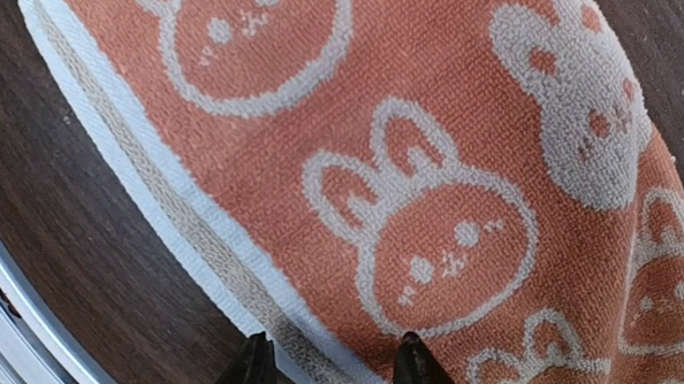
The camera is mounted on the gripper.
tool tip to the towel at [348, 78], in tool frame
a) 0.3 centimetres to the right, 6.4 centimetres down and 2.7 centimetres forward
b) 0.3 centimetres to the right, 6.4 centimetres up and 2.7 centimetres forward
b) 0.3 centimetres to the right, 6.4 centimetres up and 2.7 centimetres forward
